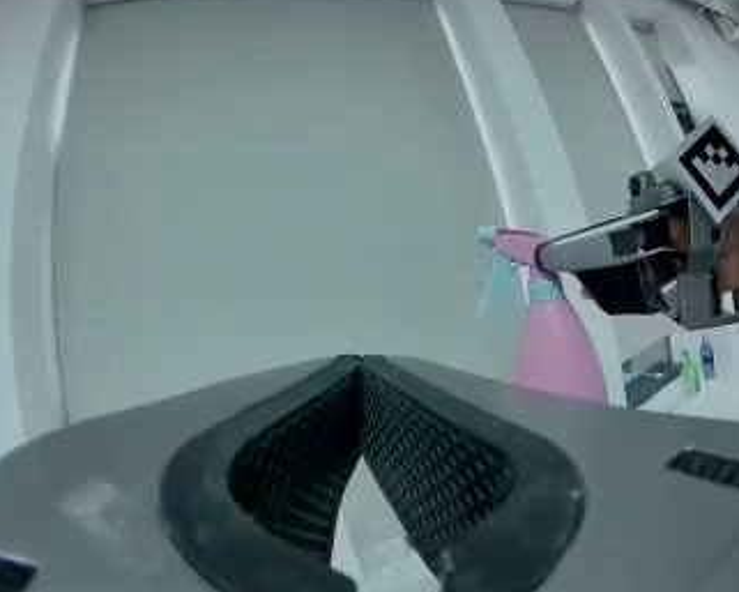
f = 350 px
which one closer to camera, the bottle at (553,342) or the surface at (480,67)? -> The bottle at (553,342)
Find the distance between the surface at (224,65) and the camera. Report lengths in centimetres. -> 94.6cm
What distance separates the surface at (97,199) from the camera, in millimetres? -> 863mm
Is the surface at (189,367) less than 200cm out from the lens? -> Yes
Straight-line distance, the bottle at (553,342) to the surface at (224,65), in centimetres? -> 123.2cm
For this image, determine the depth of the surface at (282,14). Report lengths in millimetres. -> 990mm
